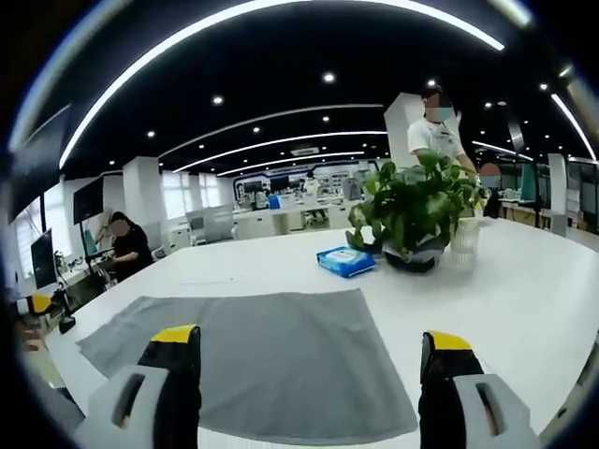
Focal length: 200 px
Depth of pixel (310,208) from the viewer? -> 297.4 cm
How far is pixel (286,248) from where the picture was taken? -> 88.0 cm
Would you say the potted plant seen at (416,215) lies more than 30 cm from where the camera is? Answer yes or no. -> Yes
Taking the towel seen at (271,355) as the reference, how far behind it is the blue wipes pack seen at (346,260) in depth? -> 27.4 cm
